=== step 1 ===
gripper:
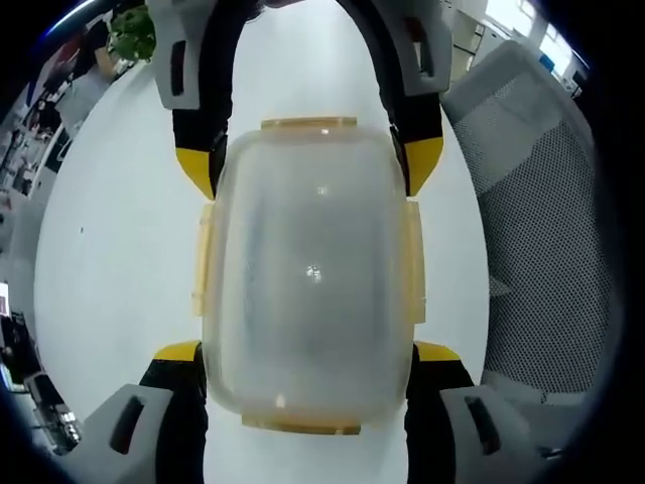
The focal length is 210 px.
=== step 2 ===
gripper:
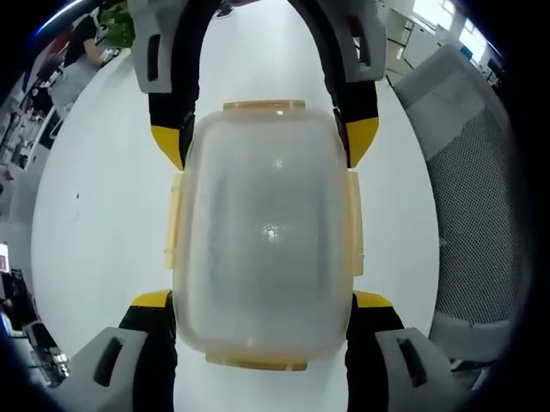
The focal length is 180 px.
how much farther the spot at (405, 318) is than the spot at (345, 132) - 29 millimeters
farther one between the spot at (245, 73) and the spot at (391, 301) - The spot at (245, 73)
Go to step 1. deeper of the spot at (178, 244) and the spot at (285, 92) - The spot at (285, 92)
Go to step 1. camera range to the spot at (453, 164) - 188 millimeters
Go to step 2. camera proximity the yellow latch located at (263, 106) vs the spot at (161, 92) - The spot at (161, 92)
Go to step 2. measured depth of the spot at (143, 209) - 187 millimeters
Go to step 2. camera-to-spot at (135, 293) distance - 162 millimeters
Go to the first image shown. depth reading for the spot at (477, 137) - 191 millimeters
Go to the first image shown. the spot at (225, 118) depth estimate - 99 millimeters
